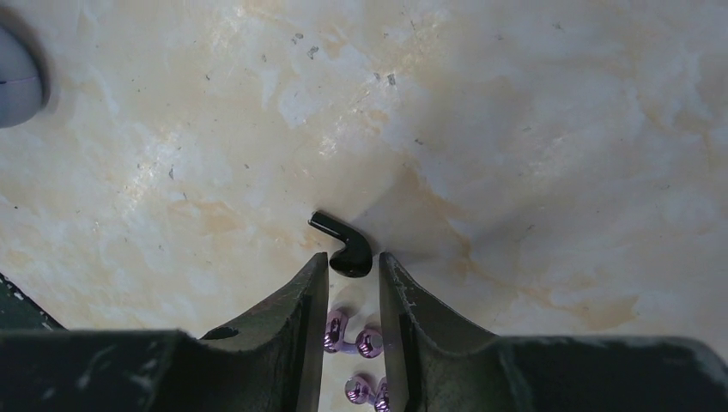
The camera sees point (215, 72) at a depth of fourteen centimetres.
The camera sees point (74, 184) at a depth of nineteen centimetres.
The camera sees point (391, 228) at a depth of fourteen centimetres.
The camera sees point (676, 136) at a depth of ten centimetres.
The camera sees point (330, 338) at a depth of sixteen centimetres.
